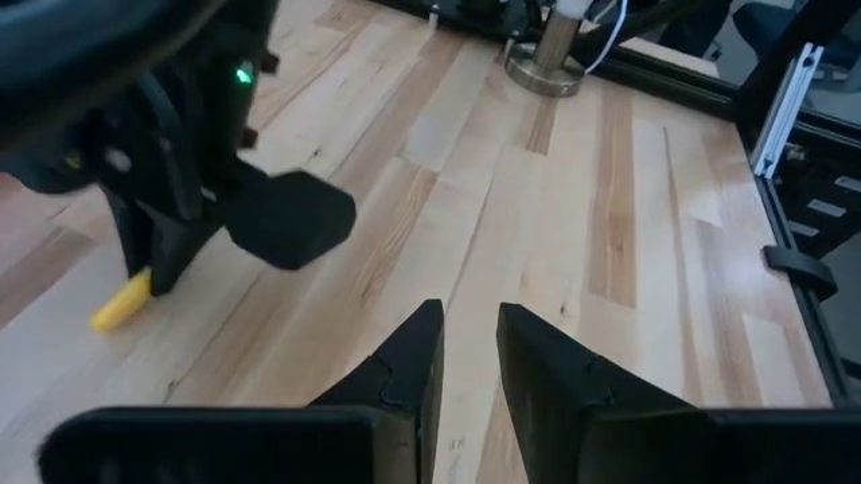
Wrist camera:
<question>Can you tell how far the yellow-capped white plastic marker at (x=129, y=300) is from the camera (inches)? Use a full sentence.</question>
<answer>Seen from the camera, the yellow-capped white plastic marker at (x=129, y=300) lies at a depth of 9.4 inches.</answer>
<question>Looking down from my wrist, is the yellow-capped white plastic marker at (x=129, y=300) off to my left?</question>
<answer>Yes</answer>
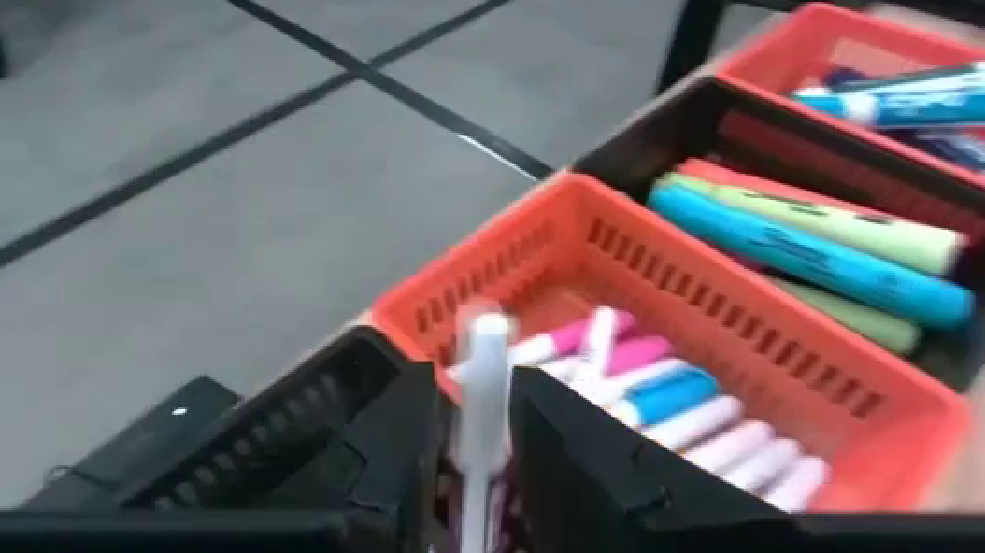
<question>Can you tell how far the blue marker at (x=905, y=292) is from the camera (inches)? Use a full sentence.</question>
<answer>Seen from the camera, the blue marker at (x=905, y=292) lies at a depth of 8.9 inches.</answer>
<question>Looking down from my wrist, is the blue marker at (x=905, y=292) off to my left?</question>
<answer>No</answer>
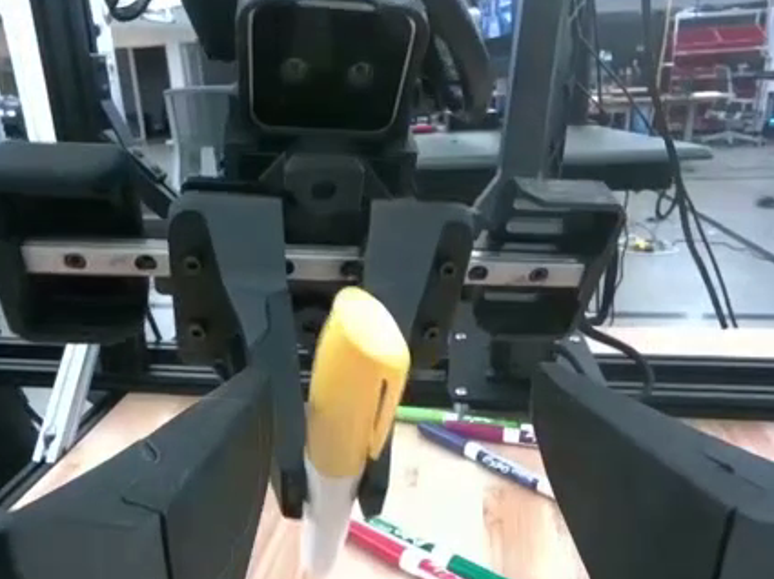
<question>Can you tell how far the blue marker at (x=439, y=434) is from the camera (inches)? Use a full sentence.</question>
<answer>Seen from the camera, the blue marker at (x=439, y=434) lies at a depth of 17.8 inches.</answer>
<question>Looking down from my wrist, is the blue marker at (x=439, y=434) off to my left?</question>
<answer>No</answer>
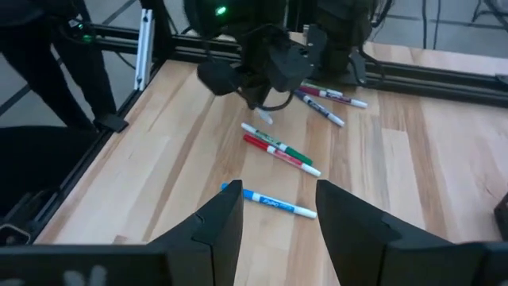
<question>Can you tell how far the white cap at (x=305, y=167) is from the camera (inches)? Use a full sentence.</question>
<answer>Seen from the camera, the white cap at (x=305, y=167) lies at a depth of 15.5 inches.</answer>
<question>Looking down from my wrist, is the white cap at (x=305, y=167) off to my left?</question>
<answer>No</answer>
